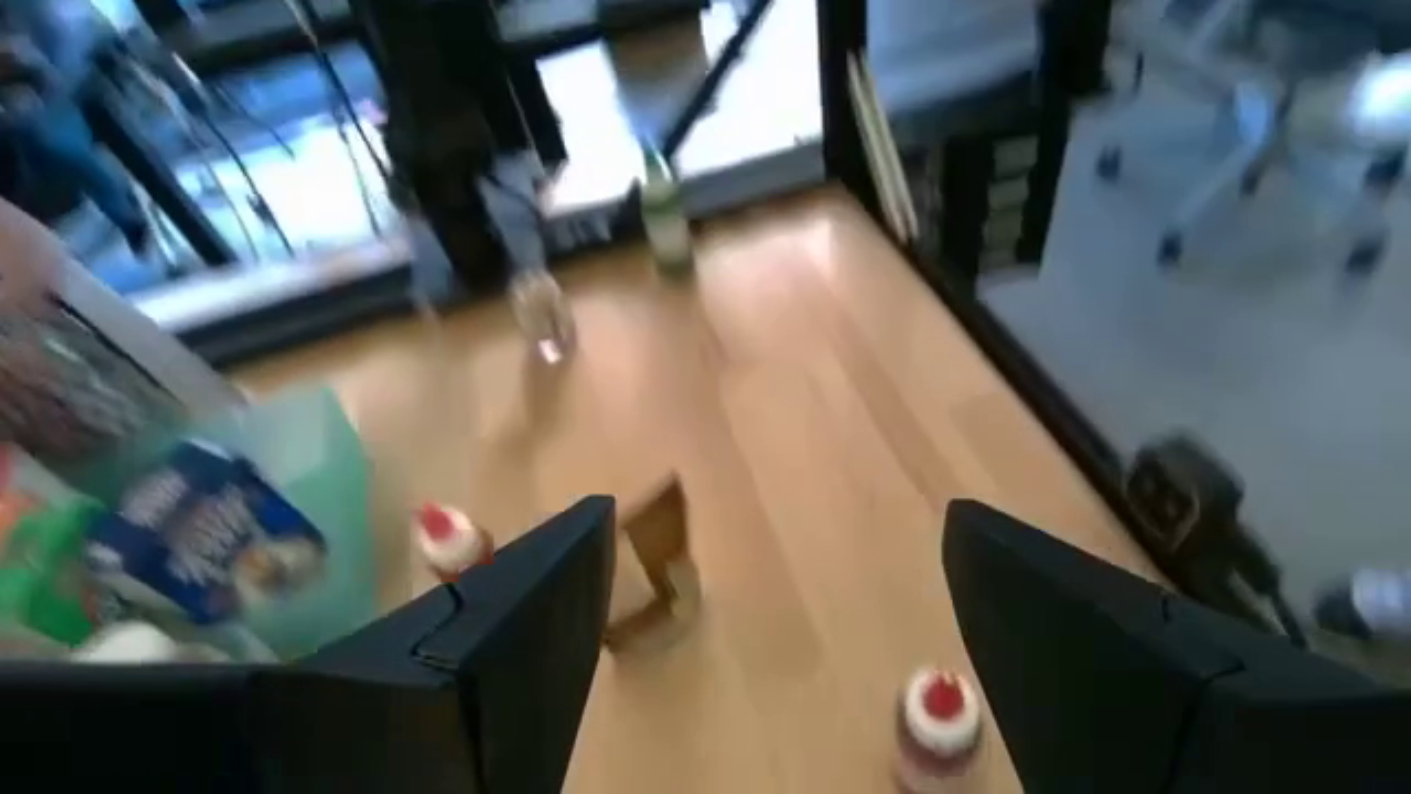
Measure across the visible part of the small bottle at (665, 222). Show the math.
Physical size ≈ 11.3 cm
Endpoints: (646, 144), (678, 274)
Size in the image = √((678 − 646)² + (274 − 144)²) = 134 px
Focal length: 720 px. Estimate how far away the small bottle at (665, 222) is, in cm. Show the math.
Distance from the camera = focal length × physical size / size in the image = 720 × 11.3 / 134 = 60.7 cm
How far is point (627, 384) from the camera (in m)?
0.557
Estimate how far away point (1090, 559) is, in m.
0.084
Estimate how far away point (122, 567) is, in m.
0.357
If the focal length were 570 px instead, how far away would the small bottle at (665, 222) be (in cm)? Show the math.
Distance from the camera = focal length × physical size / size in the image = 570 × 11.3 / 134 = 48.1 cm
